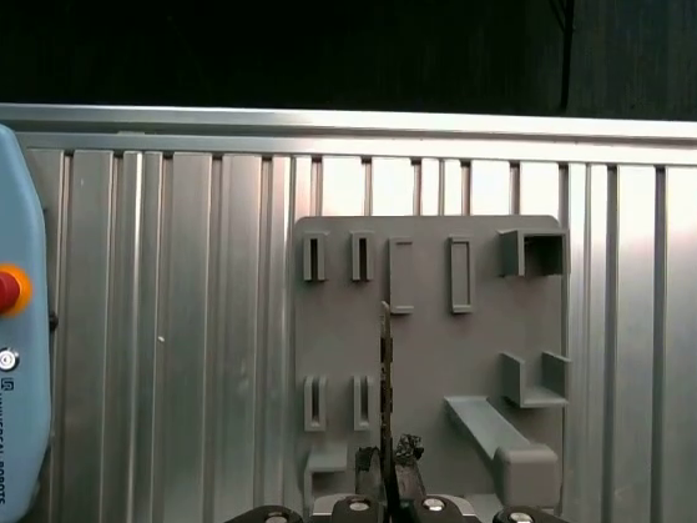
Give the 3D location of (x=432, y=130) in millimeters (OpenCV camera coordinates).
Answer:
(66, -104, 391)

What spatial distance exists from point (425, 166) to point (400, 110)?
829mm

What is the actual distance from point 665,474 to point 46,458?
0.491 meters

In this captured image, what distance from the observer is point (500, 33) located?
46.53 inches

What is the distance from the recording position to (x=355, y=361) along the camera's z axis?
382mm

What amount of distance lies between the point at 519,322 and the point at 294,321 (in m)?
0.174

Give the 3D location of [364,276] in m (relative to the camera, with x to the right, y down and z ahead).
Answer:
(0.012, 0.011, 0.372)

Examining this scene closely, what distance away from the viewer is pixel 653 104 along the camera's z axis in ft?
3.909

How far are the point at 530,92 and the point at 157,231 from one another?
105.2 centimetres

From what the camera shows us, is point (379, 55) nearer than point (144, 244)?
No

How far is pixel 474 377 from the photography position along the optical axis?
38.2cm

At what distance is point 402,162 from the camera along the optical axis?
391mm

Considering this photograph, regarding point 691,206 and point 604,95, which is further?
point 604,95

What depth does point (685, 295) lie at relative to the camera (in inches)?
15.38

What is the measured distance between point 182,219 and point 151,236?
0.028 m

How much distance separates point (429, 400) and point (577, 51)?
3.720ft

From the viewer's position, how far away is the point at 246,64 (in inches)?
46.10

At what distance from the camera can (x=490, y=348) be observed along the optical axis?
1.252 ft

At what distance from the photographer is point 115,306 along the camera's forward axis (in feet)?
1.270

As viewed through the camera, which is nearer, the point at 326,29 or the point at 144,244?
the point at 144,244

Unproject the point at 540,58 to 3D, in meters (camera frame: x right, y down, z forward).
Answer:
(0.463, -0.490, 1.180)
